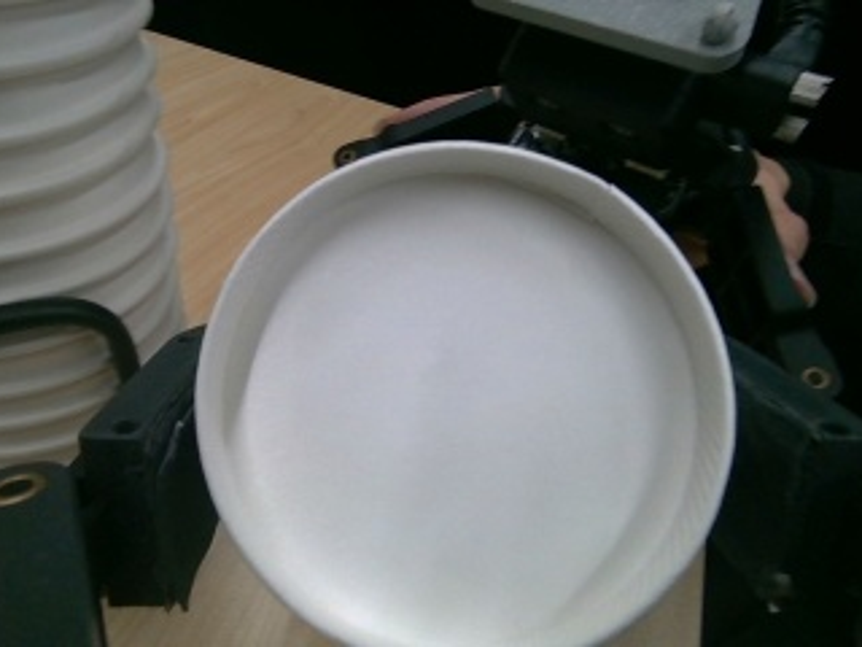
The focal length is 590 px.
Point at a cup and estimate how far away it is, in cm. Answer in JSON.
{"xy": [472, 405], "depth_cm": 7.2}
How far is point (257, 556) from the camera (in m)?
0.068
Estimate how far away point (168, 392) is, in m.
0.077
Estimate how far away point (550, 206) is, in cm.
7.1
